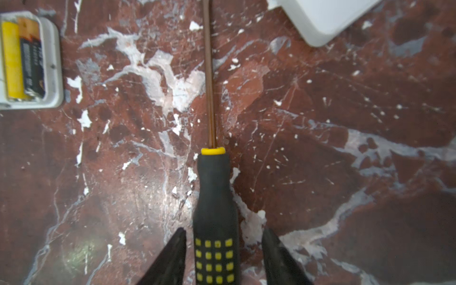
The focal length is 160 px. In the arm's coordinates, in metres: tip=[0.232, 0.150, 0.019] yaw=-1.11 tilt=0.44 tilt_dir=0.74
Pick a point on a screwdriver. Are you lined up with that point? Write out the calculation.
Screwdriver: pixel (216, 230)
Where the gripper would land: (220, 235)
Offset right in the image ≈ -0.001 m
Offset up in the image ≈ 0.009 m
Image right, in the arm's axes = (cos(yaw), sin(yaw)) = (cos(-1.11), sin(-1.11)) = (0.445, -0.896)
Image up, in the arm's axes = (-sin(yaw), cos(yaw)) = (0.896, 0.445)
Move = offset right × image right + offset up × image up = -0.001 × (0.445, -0.896) + 0.009 × (0.896, 0.445) = (0.008, 0.005) m
Target = tip + move = (0.232, 0.150) + (0.008, 0.005) = (0.240, 0.155) m
Length of the move = √(0.008² + 0.005²) = 0.009 m
Lined up (within 0.02 m)? 0.009 < 0.02, so yes
